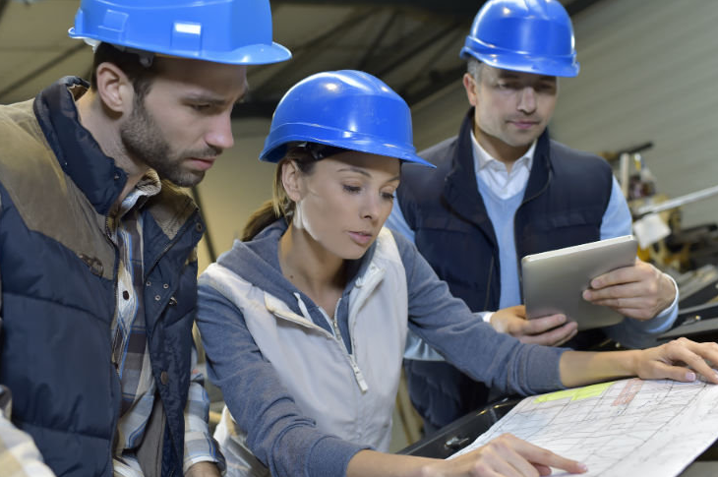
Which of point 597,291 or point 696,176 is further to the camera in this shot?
point 696,176

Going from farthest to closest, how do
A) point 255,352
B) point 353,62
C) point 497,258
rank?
point 353,62, point 497,258, point 255,352

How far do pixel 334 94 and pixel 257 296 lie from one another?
0.46 metres

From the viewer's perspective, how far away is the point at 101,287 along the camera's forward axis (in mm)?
1118

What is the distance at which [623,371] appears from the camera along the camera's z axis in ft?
4.48

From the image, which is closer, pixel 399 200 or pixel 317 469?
pixel 317 469

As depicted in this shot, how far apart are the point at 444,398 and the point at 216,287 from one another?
965mm

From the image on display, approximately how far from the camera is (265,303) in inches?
56.6

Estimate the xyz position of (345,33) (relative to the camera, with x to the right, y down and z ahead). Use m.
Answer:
(-0.16, -2.40, 7.92)

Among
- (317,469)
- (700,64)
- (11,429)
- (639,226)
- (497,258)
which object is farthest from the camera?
(700,64)

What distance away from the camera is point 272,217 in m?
1.71

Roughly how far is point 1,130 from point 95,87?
9.8 inches

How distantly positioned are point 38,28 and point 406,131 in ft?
16.4

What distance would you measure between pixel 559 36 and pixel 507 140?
1.19ft

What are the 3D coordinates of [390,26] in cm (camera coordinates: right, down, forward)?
(39, -256, 814)

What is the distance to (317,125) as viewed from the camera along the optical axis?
1.45m

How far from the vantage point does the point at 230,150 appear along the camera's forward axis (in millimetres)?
8402

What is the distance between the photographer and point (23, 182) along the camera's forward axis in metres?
0.99

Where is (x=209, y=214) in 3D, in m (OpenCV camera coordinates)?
(-1.78, -0.28, 8.01)

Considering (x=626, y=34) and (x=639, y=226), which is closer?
(x=639, y=226)

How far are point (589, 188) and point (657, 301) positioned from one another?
1.86ft

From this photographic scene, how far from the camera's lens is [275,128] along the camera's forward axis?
1.55 m

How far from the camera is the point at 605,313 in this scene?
1650mm
